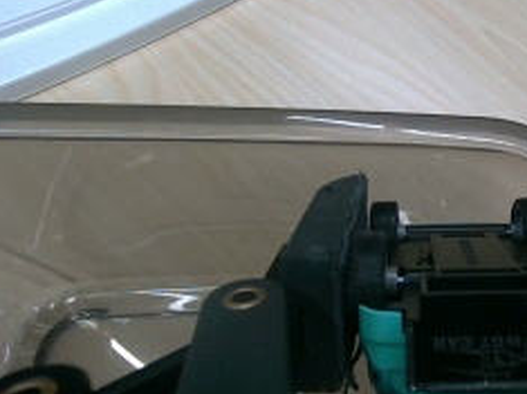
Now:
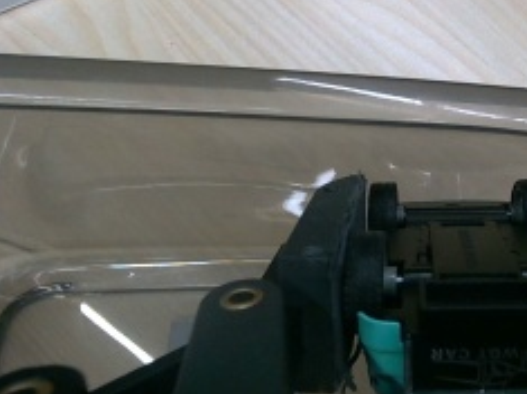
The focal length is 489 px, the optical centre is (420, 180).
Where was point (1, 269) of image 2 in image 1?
[46, 298]
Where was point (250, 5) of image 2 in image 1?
[261, 70]
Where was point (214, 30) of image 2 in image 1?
[230, 91]
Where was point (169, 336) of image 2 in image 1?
hidden
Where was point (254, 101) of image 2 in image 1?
[261, 131]
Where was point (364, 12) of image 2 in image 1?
[358, 72]
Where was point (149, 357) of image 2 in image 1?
hidden
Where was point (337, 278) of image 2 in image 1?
on the gripper
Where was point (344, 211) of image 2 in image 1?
on the gripper
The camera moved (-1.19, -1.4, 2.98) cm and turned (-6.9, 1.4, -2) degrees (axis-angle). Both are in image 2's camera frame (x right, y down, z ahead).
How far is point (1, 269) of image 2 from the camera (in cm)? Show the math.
Match in image 1: (46, 298)
Lens distortion: too large to triangulate
Depth ≈ 18.9 cm
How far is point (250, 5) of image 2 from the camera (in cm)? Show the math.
Match in image 1: (261, 70)
Lens distortion: small
Without the rotation = (261, 70) rotated by (6.9, -1.4, 2) degrees = (247, -1)
Shift in y = -1 - 5 = -6 px, too small to triangulate
Depth ≈ 23.6 cm
